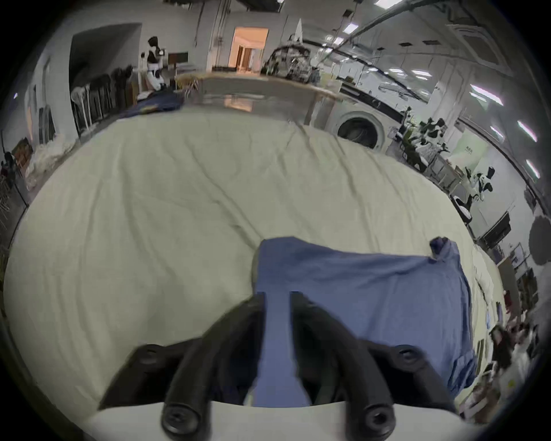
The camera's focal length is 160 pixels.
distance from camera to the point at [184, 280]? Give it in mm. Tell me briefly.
Close to 167 mm.
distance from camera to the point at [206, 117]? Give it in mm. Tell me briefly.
Close to 466 mm.
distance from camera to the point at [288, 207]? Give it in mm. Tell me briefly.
Close to 280 mm.
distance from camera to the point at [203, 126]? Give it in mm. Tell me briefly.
Close to 414 mm.
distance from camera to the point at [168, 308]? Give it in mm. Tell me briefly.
Close to 141 mm.
